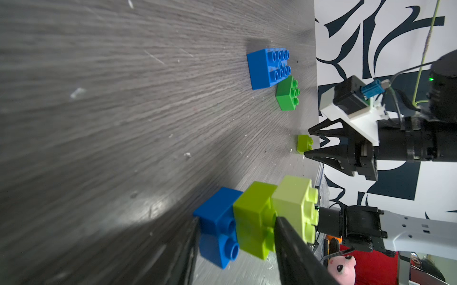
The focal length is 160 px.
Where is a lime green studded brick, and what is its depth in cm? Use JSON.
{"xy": [254, 214], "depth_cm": 8.0}
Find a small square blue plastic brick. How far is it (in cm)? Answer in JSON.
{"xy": [219, 246], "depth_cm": 7.7}
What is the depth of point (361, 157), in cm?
22.7
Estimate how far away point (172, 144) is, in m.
0.076
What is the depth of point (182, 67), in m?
0.079
